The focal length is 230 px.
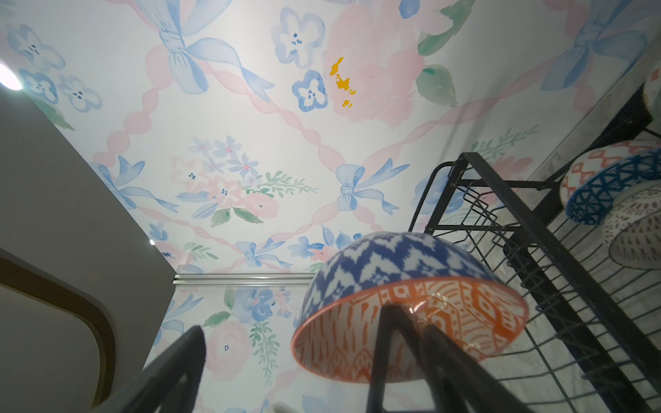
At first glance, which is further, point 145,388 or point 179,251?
point 179,251

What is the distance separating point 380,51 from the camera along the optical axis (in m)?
0.336

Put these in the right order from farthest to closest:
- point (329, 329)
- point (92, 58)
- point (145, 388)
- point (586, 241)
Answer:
1. point (586, 241)
2. point (92, 58)
3. point (329, 329)
4. point (145, 388)

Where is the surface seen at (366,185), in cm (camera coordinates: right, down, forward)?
(12.2, -4.6, 52.8)

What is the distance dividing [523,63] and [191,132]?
554 mm

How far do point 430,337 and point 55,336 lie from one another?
2.219 meters

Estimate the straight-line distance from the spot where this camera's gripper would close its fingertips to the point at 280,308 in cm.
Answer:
74.7

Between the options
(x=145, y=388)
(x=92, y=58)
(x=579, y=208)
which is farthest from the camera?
(x=92, y=58)

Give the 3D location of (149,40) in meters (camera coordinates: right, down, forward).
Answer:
(-0.234, -0.224, 0.332)

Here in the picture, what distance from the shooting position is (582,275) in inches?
7.09

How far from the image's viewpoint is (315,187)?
53.4 centimetres

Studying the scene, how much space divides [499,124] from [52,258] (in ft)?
6.904

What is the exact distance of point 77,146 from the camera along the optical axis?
465 millimetres

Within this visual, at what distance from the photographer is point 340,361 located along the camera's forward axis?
0.507 feet

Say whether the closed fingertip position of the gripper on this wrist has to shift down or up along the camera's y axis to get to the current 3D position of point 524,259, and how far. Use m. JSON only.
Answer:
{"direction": "down", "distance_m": 0.043}

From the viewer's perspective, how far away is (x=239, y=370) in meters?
0.668

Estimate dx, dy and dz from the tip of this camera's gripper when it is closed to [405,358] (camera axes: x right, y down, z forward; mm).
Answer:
(67, 50, 70)

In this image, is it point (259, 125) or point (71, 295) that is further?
point (71, 295)

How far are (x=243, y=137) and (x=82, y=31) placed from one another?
9.78 inches

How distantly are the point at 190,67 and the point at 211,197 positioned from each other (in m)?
0.282

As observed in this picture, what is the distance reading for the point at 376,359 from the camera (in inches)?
6.07

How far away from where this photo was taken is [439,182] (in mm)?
516

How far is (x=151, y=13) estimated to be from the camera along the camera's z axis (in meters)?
0.309

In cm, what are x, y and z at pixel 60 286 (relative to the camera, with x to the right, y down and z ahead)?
(-154.4, 45.3, 141.3)

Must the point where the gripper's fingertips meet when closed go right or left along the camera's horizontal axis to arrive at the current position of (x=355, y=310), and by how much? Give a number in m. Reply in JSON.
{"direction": "right", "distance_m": 0.032}

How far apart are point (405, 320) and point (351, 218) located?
457 mm
